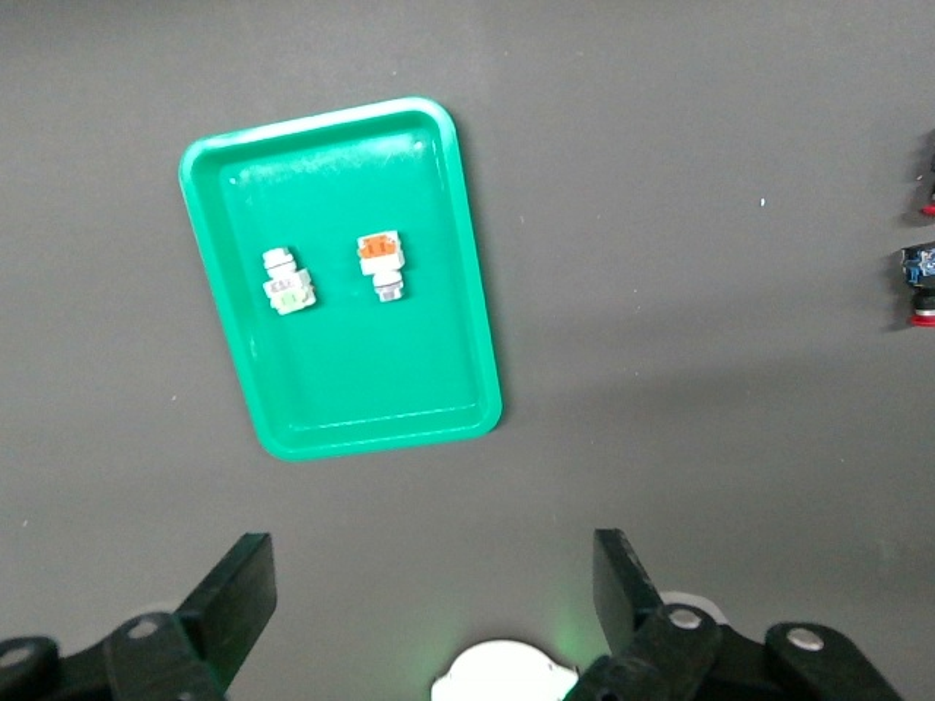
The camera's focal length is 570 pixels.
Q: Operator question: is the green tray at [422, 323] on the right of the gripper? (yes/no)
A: no
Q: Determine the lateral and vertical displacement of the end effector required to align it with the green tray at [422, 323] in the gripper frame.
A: 4.1 centimetres to the left, 5.9 centimetres up
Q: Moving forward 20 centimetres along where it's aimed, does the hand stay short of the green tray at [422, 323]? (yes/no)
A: yes
